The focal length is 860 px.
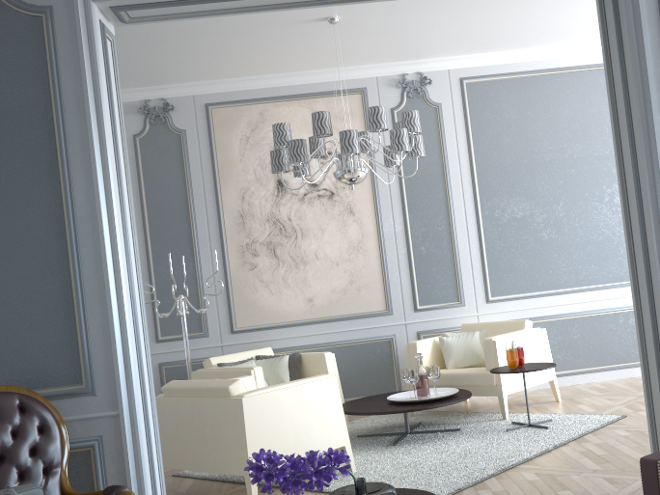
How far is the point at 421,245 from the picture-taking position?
6.86 meters

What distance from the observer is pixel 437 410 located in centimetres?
640

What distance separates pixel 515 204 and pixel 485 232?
336mm

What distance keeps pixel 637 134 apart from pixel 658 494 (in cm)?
154

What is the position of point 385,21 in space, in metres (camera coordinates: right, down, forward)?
(0.37, -1.51, 5.75)

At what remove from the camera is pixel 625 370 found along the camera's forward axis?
22.4ft

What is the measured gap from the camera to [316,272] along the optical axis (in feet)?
22.5

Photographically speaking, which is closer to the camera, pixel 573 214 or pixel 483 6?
pixel 483 6

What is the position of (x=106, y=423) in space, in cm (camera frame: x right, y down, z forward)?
(-82, 64, 318)

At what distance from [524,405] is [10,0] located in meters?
4.39

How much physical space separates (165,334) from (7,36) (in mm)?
3868

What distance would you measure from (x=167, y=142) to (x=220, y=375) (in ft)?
6.74

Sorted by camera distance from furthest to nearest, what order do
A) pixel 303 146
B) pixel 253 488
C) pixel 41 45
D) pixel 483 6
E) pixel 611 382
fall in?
pixel 611 382, pixel 483 6, pixel 303 146, pixel 253 488, pixel 41 45

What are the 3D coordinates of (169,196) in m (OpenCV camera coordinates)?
(-1.27, -0.40, 6.88)

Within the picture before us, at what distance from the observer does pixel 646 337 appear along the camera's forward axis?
11.2ft

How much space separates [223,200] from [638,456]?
12.7 ft

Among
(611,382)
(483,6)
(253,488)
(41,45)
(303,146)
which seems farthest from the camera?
(611,382)

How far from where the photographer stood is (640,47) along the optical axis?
3260 mm

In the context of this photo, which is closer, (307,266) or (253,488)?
(253,488)

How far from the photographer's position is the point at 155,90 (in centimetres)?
688

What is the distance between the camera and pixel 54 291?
3.20 m

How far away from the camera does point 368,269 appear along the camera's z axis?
6.85 m

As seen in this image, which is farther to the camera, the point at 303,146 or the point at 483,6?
the point at 483,6
